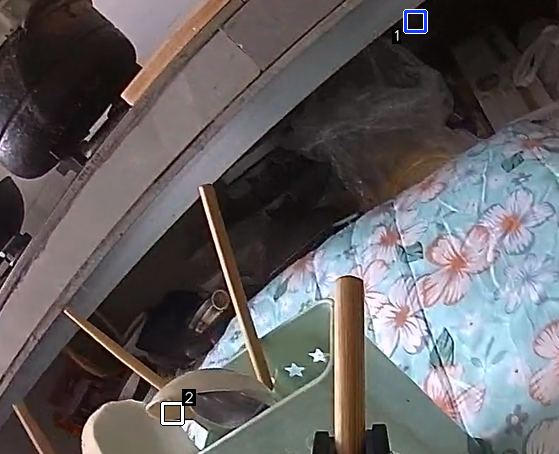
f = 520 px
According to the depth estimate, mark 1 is 89.7 centimetres from the camera.
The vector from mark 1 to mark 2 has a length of 86.7 centimetres.
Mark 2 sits 23.5 centimetres from the camera.
